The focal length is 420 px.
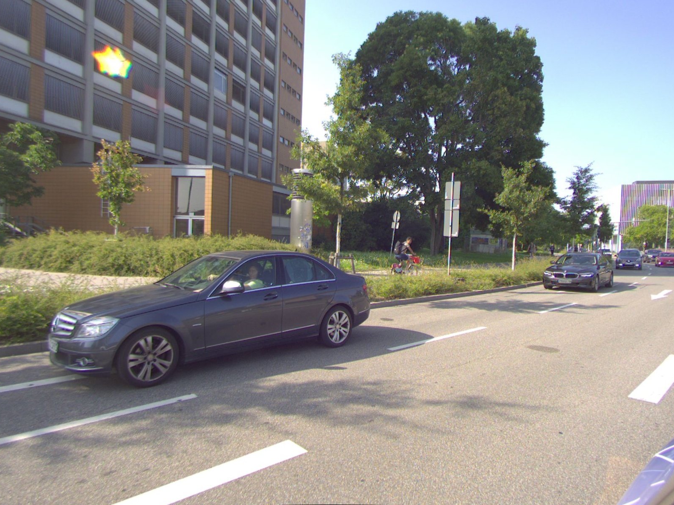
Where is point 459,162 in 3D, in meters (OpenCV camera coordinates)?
(8.19, -5.79, 27.92)

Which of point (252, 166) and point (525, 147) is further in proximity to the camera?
point (252, 166)

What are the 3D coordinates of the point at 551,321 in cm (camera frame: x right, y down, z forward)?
(452, 141, 890)

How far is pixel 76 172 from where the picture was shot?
24.3 m

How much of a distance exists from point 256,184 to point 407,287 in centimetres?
1688

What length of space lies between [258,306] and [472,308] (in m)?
6.99

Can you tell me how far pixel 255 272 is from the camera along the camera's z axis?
616 cm

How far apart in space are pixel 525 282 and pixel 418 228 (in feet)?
80.4

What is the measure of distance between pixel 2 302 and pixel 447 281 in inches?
452

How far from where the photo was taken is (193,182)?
2503cm

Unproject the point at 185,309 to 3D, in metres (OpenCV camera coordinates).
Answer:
(-1.71, 0.63, 4.72)

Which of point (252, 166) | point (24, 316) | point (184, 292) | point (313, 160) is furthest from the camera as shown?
point (252, 166)

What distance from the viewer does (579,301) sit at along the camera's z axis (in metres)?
12.2

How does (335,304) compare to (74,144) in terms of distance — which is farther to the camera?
(74,144)

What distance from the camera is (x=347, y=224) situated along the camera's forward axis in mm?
37695

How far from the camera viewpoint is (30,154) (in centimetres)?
2062

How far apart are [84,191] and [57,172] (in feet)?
7.10

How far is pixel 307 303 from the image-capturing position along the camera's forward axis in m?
5.81

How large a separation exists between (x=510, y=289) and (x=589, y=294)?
2552 mm

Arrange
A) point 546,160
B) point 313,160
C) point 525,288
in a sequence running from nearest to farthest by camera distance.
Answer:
point 313,160 → point 525,288 → point 546,160

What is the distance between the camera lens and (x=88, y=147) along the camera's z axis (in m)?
28.4

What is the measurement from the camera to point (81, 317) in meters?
4.67

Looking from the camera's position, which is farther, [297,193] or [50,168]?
[50,168]
